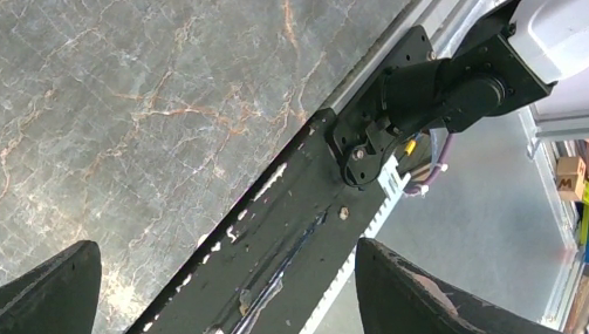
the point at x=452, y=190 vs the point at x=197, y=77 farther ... point at x=452, y=190
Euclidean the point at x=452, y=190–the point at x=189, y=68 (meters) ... 0.375
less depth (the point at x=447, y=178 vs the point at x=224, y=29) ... point at x=224, y=29
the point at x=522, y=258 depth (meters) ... 0.744
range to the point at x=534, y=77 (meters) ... 0.398
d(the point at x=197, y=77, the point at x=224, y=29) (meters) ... 0.047
